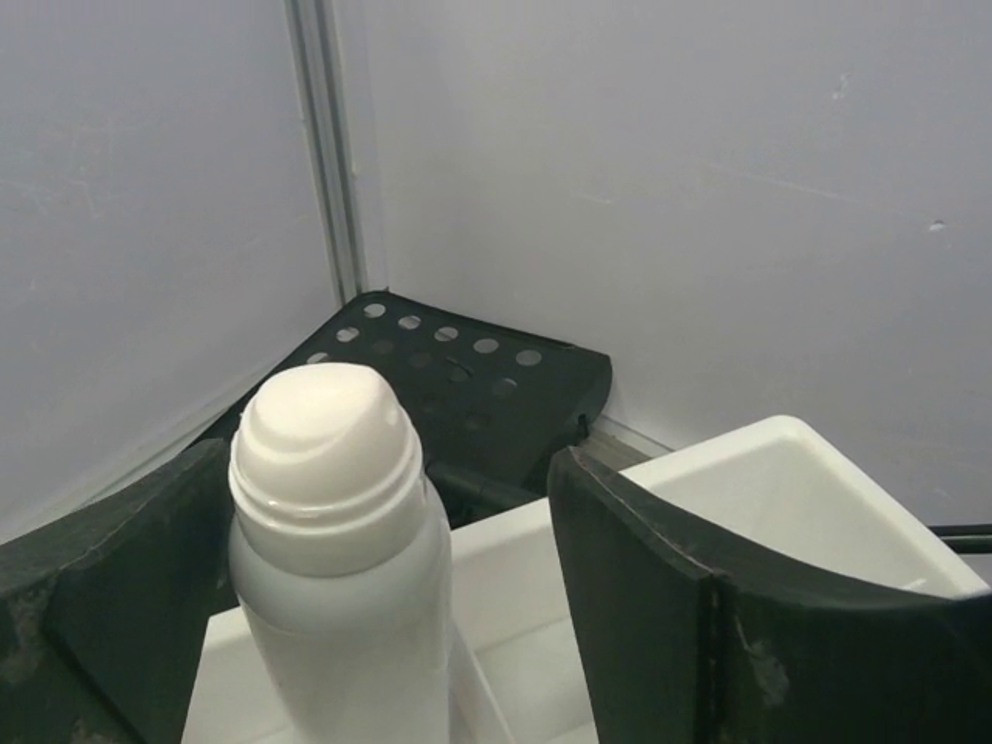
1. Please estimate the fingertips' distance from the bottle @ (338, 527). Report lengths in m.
roughly 0.046 m
